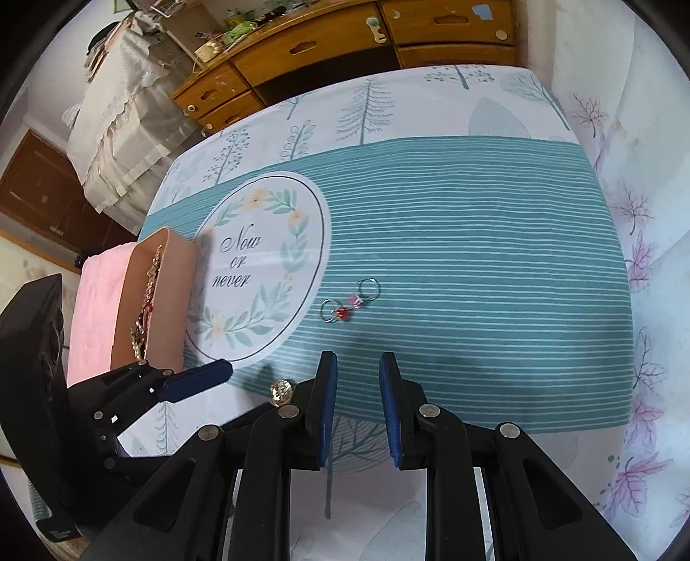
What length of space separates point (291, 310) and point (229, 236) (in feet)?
0.413

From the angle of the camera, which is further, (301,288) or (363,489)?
(301,288)

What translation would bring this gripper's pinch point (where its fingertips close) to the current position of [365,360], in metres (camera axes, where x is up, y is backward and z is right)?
(-0.004, -0.038, 0.005)

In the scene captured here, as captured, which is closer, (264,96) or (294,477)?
(294,477)

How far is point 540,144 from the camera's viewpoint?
161mm

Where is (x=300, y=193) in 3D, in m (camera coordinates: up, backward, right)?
(0.096, -0.230, -0.053)

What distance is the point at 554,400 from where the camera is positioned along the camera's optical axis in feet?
0.385

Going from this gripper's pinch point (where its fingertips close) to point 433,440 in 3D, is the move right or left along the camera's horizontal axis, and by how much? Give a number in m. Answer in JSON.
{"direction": "right", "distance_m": 0.022}

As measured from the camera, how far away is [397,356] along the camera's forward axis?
6.32 inches

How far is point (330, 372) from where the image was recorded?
105 millimetres

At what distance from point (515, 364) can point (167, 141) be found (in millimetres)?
1324

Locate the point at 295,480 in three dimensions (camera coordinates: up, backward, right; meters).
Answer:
(-0.136, -0.158, -0.045)

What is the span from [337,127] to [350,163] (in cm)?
6.8

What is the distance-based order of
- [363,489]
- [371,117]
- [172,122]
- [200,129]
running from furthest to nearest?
1. [200,129]
2. [172,122]
3. [371,117]
4. [363,489]

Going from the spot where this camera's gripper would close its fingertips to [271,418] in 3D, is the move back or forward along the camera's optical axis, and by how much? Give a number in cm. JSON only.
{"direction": "back", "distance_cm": 5.5}

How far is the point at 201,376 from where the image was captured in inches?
5.95

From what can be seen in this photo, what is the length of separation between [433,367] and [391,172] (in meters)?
0.155

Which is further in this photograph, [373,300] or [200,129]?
[200,129]

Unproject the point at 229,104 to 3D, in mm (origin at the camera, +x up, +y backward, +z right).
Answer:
(720, -706, -477)

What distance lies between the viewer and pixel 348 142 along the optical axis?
23.0 cm

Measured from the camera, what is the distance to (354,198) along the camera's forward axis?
0.207 m

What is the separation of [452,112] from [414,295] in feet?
0.629

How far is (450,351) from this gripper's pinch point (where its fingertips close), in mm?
59

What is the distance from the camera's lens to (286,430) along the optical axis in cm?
7.1

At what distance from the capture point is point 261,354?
0.196 meters

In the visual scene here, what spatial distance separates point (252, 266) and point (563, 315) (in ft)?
0.808

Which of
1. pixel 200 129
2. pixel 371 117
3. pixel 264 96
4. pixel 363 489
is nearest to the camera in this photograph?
pixel 363 489
